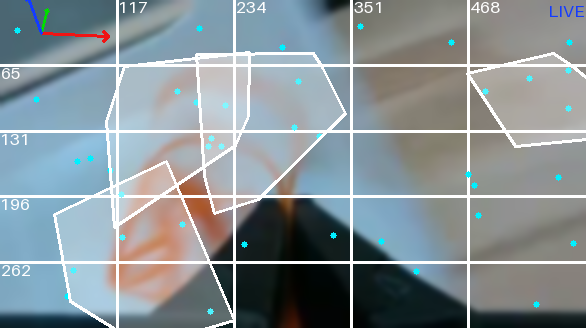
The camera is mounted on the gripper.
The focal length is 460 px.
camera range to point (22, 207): 22.1 centimetres
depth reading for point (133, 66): 19.0 centimetres
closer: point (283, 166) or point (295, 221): point (295, 221)
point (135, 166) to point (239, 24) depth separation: 4.8 centimetres
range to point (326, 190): 22.4 centimetres
